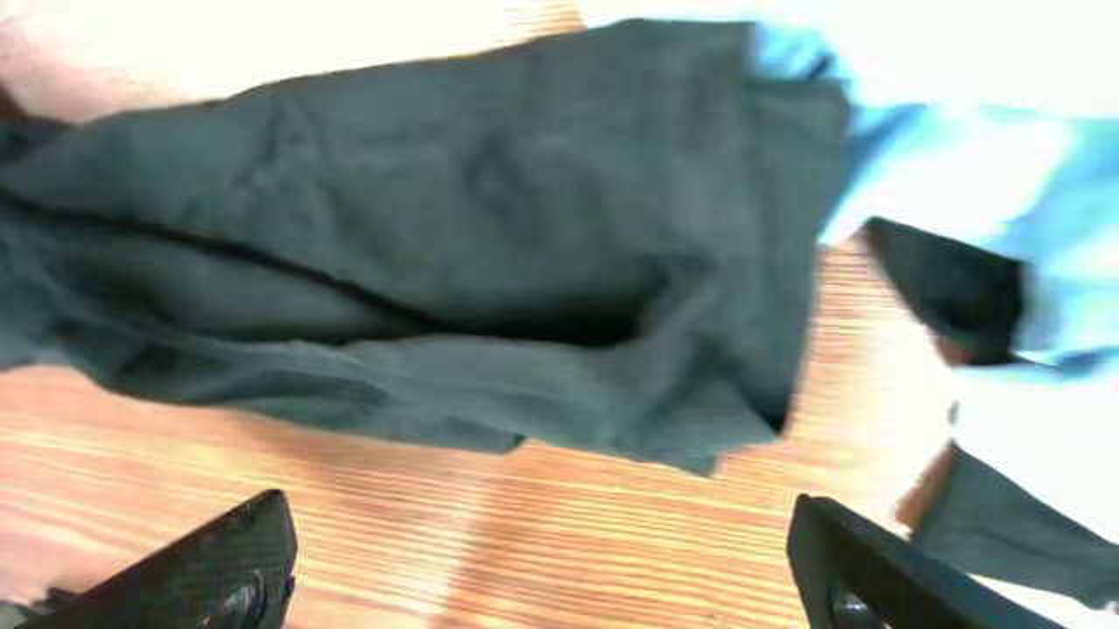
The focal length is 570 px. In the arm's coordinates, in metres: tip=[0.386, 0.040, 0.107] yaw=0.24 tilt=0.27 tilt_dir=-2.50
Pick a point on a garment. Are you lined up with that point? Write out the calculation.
Garment: at (464, 252)
Spot straight below the gripper: (633, 266)
Offset right in the picture ~ -0.060 m
Offset up in the picture ~ -0.004 m
Picture right, in the arm's axes = (cos(yaw), sin(yaw)) = (cos(0.24), sin(0.24)) = (0.971, 0.238)
Picture up, in the arm's axes = (-sin(yaw), cos(yaw)) = (-0.238, 0.971)
Move = offset right * picture right + offset up * picture up = -0.060 * (0.971, 0.238) + (-0.004) * (-0.238, 0.971) = (-0.057, -0.018) m
Target = tip + move = (0.386, 0.040) + (-0.057, -0.018) = (0.329, 0.022) m
Length of the move = sqrt((-0.057)**2 + (-0.018)**2) = 0.060 m
Lined up (within 0.02 m)? 0.060 >= 0.02, so no
